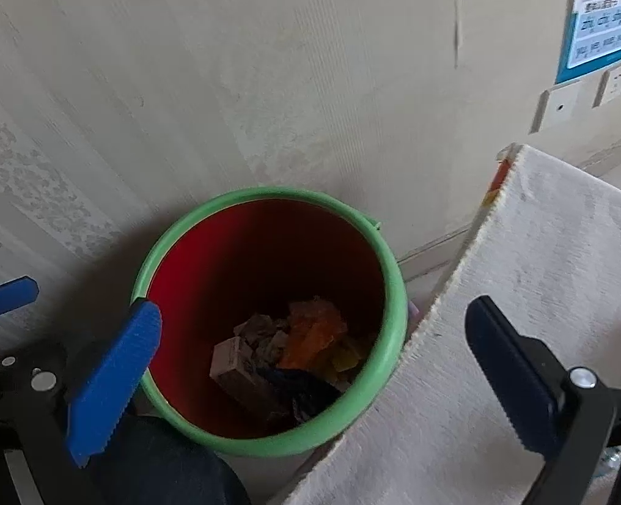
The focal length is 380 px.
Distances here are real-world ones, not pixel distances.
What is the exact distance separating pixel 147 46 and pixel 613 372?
1.531 ft

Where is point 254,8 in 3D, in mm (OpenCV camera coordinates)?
(-46, -192, 251)

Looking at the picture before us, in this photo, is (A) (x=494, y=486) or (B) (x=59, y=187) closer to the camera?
(A) (x=494, y=486)

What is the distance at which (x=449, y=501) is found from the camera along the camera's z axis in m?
0.220

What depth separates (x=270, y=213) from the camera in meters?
0.378

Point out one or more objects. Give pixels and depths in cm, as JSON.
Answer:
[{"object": "white cloth", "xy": [561, 269], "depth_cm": 27.4}]

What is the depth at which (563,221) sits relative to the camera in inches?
11.47

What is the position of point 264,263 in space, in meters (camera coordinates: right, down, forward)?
(-0.054, 0.013, 0.441)

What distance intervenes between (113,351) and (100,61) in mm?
267

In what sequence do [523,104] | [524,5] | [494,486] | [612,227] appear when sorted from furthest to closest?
1. [523,104]
2. [524,5]
3. [612,227]
4. [494,486]

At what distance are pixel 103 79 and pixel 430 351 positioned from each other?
34.6 centimetres

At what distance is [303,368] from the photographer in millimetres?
418

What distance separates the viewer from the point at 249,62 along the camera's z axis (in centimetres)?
29.2

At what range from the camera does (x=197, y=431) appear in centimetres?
25.6

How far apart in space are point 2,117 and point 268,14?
26.2 cm

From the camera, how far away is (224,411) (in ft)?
1.319

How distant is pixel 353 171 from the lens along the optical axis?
1.505 ft

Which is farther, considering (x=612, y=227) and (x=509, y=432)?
(x=612, y=227)
